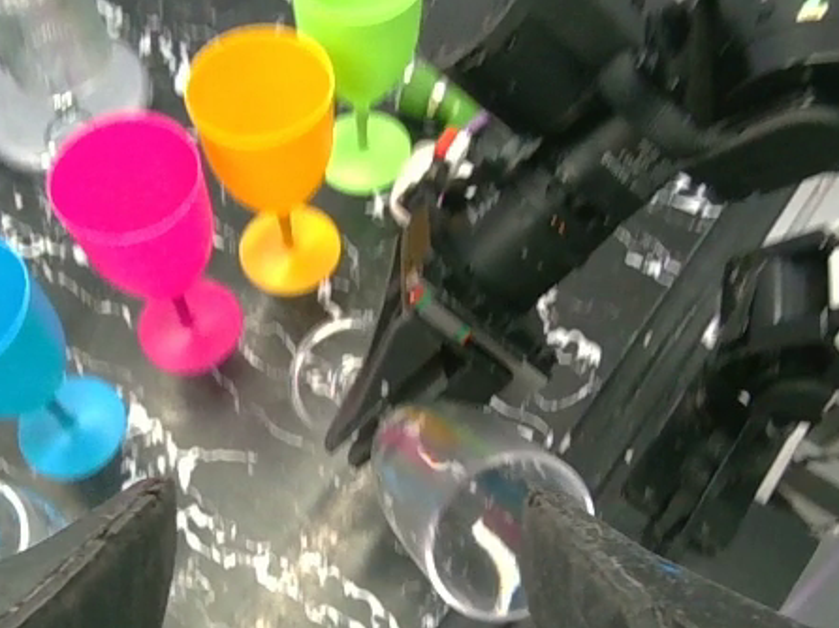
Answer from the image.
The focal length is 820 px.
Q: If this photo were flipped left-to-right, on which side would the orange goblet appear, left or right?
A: right
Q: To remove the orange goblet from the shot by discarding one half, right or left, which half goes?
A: left
